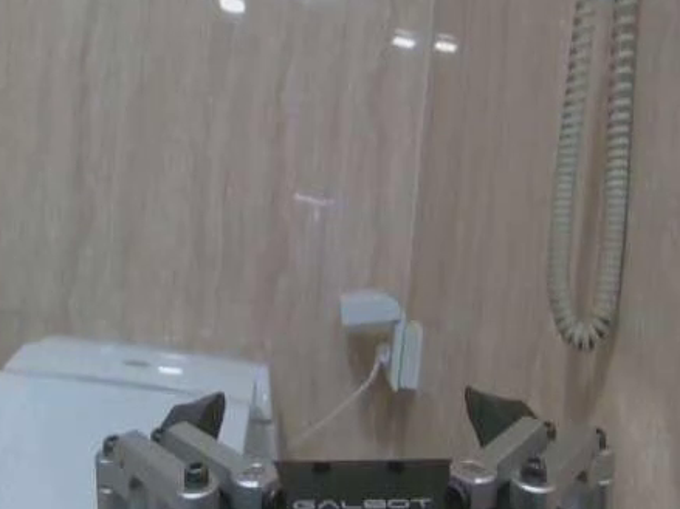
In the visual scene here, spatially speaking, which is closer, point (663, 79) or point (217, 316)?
point (663, 79)

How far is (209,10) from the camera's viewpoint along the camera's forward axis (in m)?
1.019

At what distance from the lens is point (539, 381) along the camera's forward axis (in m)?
0.494

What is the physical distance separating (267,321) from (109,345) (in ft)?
0.961

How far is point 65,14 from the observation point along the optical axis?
38.65 inches

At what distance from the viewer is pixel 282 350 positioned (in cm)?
100.1

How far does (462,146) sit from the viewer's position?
810mm

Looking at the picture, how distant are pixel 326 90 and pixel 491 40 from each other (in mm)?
395

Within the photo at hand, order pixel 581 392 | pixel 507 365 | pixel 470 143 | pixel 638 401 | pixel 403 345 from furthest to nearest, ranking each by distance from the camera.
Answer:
pixel 403 345 → pixel 470 143 → pixel 507 365 → pixel 581 392 → pixel 638 401

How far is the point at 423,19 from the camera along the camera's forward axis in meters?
1.071

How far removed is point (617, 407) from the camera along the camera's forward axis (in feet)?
1.238

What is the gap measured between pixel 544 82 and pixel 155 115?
743 mm

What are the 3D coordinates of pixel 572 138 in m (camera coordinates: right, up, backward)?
(0.212, 0.080, -0.462)

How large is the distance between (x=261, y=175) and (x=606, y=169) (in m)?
0.722

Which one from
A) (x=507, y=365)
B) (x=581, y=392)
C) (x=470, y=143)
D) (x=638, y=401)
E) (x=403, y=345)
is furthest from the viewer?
(x=403, y=345)

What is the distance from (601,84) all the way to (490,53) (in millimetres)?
305

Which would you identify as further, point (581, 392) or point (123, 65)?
point (123, 65)

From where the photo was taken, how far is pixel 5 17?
3.168 ft

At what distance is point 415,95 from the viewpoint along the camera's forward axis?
1.057 m

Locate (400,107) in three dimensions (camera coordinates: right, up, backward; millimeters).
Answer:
(125, 231, -1052)

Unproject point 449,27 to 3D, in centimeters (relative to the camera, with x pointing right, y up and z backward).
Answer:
(21.0, 32.8, -96.5)

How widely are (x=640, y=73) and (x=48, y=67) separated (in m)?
1.012

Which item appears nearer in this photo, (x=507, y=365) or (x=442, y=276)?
(x=507, y=365)
